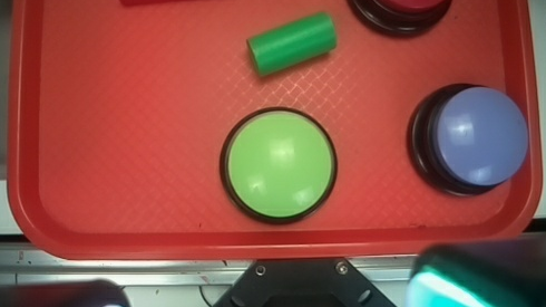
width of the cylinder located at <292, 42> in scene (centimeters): 2.8
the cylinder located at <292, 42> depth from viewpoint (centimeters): 26.2
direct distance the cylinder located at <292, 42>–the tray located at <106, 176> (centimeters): 17.2
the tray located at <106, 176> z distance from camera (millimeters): 280
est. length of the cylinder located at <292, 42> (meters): 0.063
